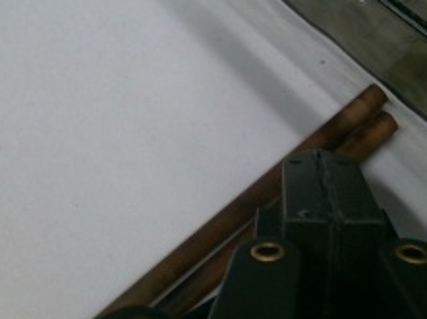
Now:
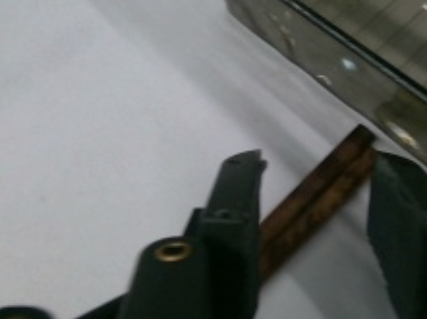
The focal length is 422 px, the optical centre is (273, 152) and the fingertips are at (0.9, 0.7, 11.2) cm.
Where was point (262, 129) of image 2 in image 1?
[225, 47]
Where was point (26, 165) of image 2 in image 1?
out of view
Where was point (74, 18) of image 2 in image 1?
out of view
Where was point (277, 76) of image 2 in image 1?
out of view
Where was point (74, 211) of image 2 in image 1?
[23, 122]
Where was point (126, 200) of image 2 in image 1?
[79, 112]
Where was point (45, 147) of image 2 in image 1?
out of view
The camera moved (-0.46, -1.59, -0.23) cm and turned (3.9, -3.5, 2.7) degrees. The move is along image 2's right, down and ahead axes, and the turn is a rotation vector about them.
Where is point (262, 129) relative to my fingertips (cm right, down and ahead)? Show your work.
Match in image 1: (225, 47)
Lens distortion: small
Without the rotation = (225, 47) rotated by (-3.9, 3.5, -2.7) degrees = (247, 79)
Parallax in y = 79 − 129 = -50 px
Pixels from centre = 79 − 152 = -73 px
Depth = (focal length × move down − pixels from centre × move ahead) / parallax = (422 × (-1.59) − (-73) × (-0.23)) / (-50) = (-670.98 − 16.79) / (-50) = -687.77 / (-50) = 13.8 cm
Right of the camera = (x − centre x) × depth / focal length = (262 − 273) × 13.8 / 422 = -0.4 cm
Down from the camera = (y − centre y) × depth / focal length = (129 − 152) × 13.8 / 422 = -0.8 cm
From the fingertips = (right, down, depth) − fingertips = (-0.4, -0.8, 13.8) − (0.9, 0.7, 11.2) = (-1.3, -1.5, 2.6) cm
Would the fingertips close on that exact spot? no
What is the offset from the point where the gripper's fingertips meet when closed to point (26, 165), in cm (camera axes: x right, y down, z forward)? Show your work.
Match in image 1: out of view, so can't triangulate
Depth by eye ≈ 14.4 cm
Right of the camera = (x − centre x) × depth / focal length = (26 − 273) × 14.4 / 422 = -8.4 cm
Down from the camera = (y − centre y) × depth / focal length = (165 − 152) × 14.4 / 422 = 0.4 cm
From the fingertips = (right, down, depth) − fingertips = (-8.4, 0.4, 14.4) − (0.9, 0.7, 11.2) = (-9.3, -0.3, 3.2) cm
Would the fingertips close on that exact spot? no
